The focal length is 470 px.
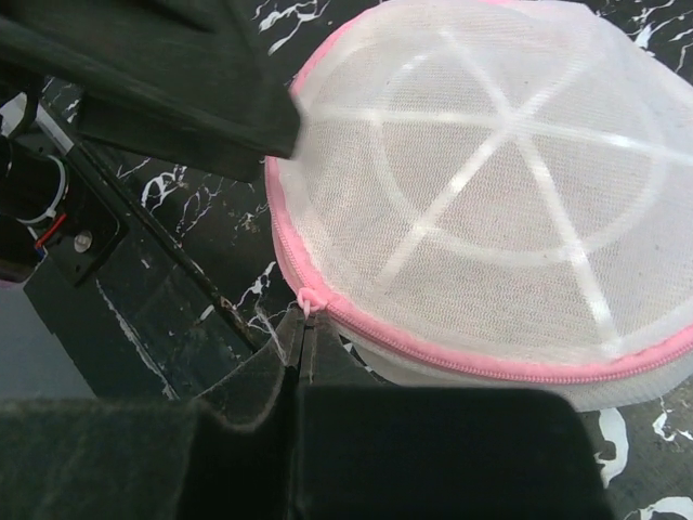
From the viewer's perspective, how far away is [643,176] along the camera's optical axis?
145 millimetres

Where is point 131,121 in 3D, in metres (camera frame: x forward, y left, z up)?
(0.192, 0.090, 0.057)

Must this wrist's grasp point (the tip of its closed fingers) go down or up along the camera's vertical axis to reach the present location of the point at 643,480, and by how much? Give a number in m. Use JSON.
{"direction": "down", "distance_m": 0.087}

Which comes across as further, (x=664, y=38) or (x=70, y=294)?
(x=70, y=294)

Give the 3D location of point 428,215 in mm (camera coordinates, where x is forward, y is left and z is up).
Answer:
(150, -26, 14)

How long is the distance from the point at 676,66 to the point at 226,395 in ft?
1.017

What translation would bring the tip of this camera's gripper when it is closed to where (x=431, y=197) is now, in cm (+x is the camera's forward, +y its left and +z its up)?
(0.3, -4.0, 3.9)

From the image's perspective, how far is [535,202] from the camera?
14.7cm

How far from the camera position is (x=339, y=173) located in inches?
6.23

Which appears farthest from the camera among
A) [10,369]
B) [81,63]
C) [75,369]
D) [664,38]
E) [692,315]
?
[10,369]

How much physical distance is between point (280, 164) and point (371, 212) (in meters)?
0.038

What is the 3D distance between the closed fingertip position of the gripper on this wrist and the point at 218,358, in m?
0.200

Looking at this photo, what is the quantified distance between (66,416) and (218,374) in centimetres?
30.8

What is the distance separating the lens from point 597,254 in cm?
14.2

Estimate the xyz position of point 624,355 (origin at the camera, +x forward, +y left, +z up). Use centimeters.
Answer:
(13.8, -8.1, -2.8)

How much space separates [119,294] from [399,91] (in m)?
0.304

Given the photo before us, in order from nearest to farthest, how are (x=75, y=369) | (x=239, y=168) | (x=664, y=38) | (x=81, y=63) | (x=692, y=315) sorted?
1. (x=81, y=63)
2. (x=692, y=315)
3. (x=239, y=168)
4. (x=664, y=38)
5. (x=75, y=369)

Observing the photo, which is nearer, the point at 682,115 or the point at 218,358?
the point at 682,115

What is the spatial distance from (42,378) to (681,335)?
43.0 cm

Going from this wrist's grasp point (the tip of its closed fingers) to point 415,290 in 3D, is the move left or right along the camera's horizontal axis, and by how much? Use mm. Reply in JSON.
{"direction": "right", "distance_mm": 34}

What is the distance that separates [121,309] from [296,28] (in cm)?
26.4

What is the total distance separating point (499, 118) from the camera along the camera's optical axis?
15.5 centimetres

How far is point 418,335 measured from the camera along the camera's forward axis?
0.469 ft

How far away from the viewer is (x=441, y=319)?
0.143m

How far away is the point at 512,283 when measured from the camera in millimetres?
143

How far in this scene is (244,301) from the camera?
328 mm

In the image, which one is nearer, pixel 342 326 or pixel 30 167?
pixel 342 326
